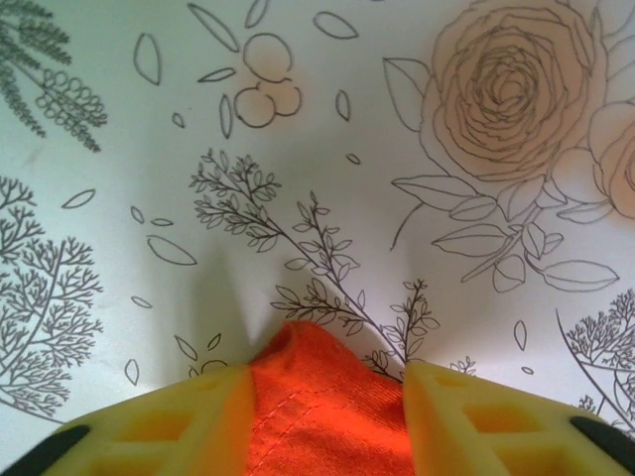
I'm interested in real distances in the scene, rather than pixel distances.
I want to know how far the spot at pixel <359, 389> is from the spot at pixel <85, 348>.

approx. 0.065 metres

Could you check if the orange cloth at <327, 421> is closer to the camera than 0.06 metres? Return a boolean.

false

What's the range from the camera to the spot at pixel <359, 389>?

approx. 0.094 metres

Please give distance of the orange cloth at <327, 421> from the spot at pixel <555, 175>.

approx. 0.080 metres

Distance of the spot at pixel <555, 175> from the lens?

approx. 0.088 metres

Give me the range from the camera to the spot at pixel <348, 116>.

approx. 0.080 metres

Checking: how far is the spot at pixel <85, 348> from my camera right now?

approx. 0.089 metres

